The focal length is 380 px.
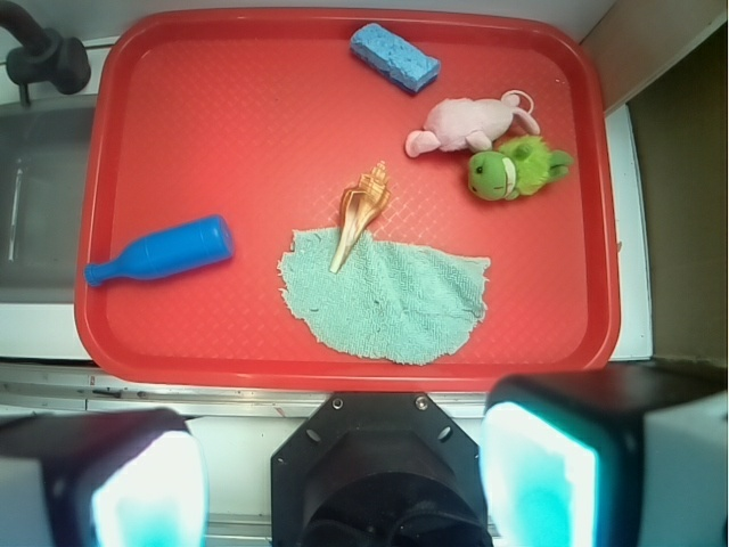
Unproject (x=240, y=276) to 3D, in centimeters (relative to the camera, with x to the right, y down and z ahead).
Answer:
(-8.0, -0.2, 28.5)

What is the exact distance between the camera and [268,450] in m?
0.277

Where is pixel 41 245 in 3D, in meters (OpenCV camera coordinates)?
(-0.244, -0.027, 0.284)

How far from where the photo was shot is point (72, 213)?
0.940 ft

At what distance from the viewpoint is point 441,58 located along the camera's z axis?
30.1cm

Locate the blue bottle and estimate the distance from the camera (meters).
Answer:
(161, 251), 0.257 meters

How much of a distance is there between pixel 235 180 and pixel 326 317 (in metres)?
0.128

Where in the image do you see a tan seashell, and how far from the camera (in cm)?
[361, 206], 27.0 cm

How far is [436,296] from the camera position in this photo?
0.929ft

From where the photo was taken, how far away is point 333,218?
28.9 cm

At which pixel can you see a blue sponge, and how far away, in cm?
[394,55], 28.5 cm

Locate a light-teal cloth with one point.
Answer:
[387, 295]

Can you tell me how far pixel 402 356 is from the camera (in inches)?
11.05

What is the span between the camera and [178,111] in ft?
0.965

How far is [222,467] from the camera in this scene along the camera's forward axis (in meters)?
0.276

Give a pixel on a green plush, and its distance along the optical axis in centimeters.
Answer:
(513, 168), 26.3 centimeters

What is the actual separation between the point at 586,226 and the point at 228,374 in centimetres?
30.0

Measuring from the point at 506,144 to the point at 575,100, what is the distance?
96 millimetres

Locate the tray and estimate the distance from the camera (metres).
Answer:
(227,103), 0.295 metres

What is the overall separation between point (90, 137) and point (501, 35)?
1.139ft

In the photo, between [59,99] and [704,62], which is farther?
[59,99]
